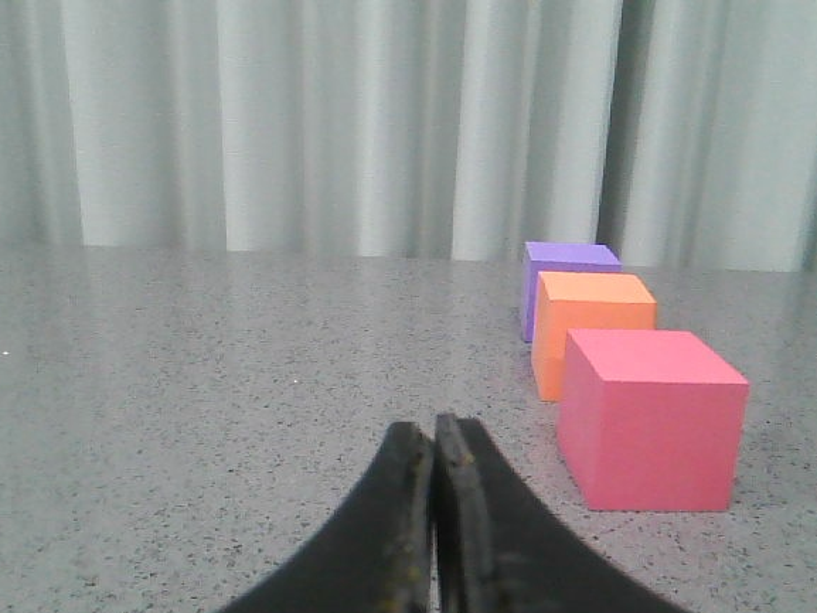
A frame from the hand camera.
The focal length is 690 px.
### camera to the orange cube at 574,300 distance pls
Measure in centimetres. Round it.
It's about 38 centimetres away.

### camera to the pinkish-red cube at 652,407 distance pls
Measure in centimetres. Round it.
It's about 28 centimetres away.

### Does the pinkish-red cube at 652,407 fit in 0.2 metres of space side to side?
Yes.

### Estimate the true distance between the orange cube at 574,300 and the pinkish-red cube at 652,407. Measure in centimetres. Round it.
Straight line: 11 centimetres.

